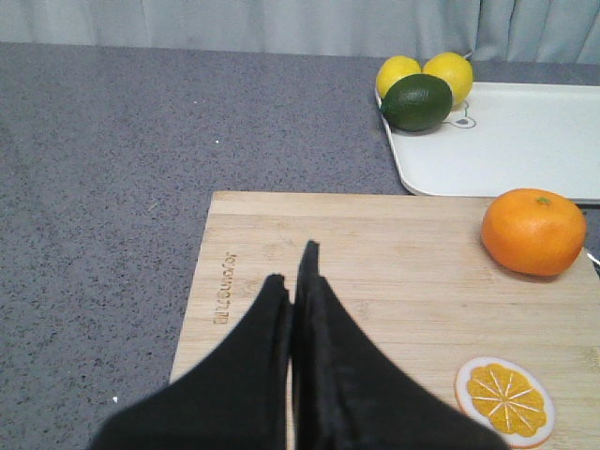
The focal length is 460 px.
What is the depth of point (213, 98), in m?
0.61
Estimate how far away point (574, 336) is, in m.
0.33
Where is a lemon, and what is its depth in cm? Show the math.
Position in the image: (448, 66)
Endpoints: (435, 56), (469, 91)
Size in pixels = √((469 − 435)² + (91 − 56)²) = 49 px
Actual size ≈ 6.3 cm
Depth = focal length × actual size / size in pixels = 460 × 6.3 / 49 = 59.1 cm
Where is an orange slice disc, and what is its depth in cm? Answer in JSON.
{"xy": [499, 394], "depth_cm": 28.7}
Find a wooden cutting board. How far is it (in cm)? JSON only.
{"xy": [407, 266], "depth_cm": 37.3}
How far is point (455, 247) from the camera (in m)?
0.39
